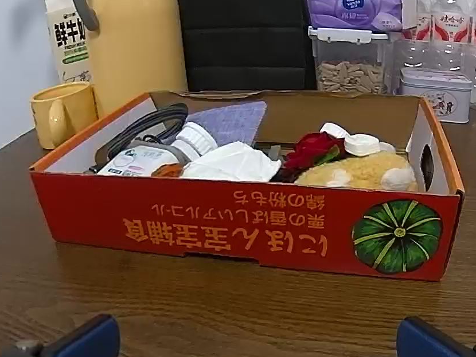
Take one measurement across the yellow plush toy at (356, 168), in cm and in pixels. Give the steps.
Actual size: about 7.6 cm
Edge pixels: (314, 166), (413, 172)
Size in the image = sqrt((413 - 314)^2 + (172 - 166)^2) = 99 px
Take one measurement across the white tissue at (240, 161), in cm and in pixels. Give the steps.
Actual size: about 7.2 cm
Edge pixels: (194, 159), (281, 163)
Size in the image = sqrt((281 - 194)^2 + (163 - 159)^2) = 87 px
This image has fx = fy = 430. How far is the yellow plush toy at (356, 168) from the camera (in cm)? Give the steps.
Depth = focal length * actual size / size in the image = 430 * 7.6 / 99 = 33.0 cm
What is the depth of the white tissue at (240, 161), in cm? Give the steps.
Depth = focal length * actual size / size in the image = 430 * 7.2 / 87 = 35.6 cm
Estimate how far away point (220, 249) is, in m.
0.309
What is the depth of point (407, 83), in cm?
56.1
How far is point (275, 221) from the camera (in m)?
0.282
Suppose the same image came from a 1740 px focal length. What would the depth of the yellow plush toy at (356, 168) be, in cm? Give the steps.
Depth = focal length * actual size / size in the image = 1740 * 7.6 / 99 = 133.6 cm
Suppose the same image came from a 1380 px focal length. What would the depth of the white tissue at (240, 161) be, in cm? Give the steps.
Depth = focal length * actual size / size in the image = 1380 * 7.2 / 87 = 114.2 cm
